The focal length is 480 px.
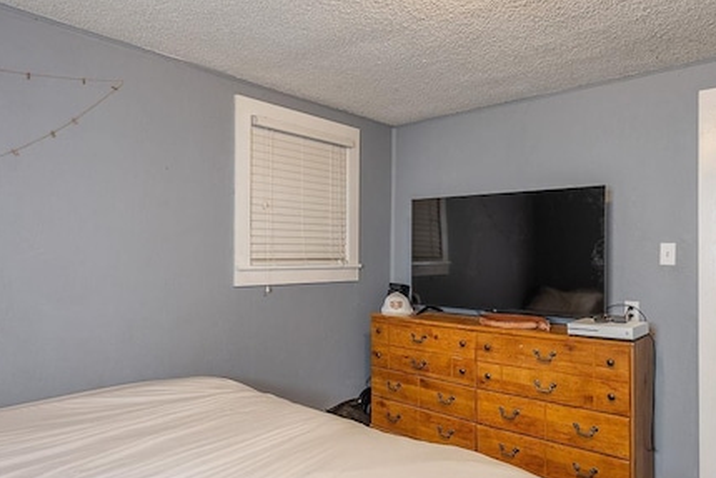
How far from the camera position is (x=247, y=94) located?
2748 millimetres

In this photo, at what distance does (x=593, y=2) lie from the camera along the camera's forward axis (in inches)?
70.0

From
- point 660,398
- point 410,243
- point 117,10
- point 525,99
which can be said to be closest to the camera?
point 117,10

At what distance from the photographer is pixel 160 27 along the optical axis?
2116 millimetres

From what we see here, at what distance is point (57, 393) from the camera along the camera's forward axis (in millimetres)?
2033

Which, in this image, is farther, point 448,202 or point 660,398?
point 448,202

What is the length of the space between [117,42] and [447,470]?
7.33 ft

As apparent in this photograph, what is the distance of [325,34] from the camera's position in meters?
2.13

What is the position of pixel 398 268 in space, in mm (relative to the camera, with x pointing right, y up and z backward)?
(318, -226, -3597)

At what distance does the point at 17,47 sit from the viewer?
200cm

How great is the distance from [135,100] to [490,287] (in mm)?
2151

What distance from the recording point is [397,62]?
95.4 inches

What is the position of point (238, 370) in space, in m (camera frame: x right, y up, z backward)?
(-0.64, -0.72, -2.68)

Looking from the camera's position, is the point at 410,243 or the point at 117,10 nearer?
the point at 117,10

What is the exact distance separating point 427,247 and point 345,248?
0.56 m

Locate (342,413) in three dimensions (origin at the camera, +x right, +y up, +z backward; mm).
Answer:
(-93, -1141, -3139)

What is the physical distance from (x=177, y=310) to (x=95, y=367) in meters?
0.43

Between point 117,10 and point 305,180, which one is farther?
point 305,180

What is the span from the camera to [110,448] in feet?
4.60

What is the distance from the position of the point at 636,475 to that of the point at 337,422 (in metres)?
1.52

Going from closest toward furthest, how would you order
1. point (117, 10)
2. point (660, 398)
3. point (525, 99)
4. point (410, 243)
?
point (117, 10) < point (660, 398) < point (525, 99) < point (410, 243)

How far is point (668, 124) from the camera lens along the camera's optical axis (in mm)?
2395

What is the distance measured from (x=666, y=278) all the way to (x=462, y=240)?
3.81 ft
